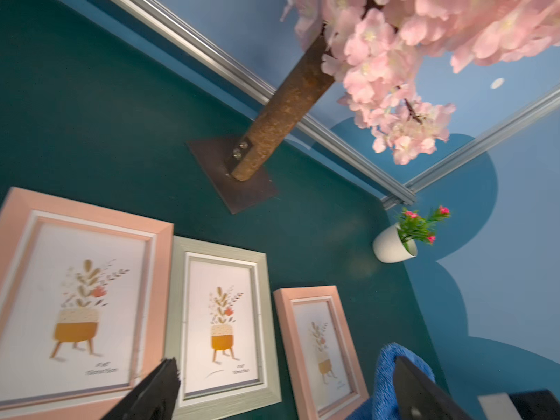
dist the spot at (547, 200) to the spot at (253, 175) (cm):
67.0
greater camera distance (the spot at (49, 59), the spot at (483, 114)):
spot at (483, 114)
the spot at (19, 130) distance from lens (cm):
25.5
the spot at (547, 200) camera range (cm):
52.1
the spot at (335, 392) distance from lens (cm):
34.6
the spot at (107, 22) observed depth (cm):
38.1
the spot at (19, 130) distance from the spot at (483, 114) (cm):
89.6
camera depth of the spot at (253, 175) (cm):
44.6
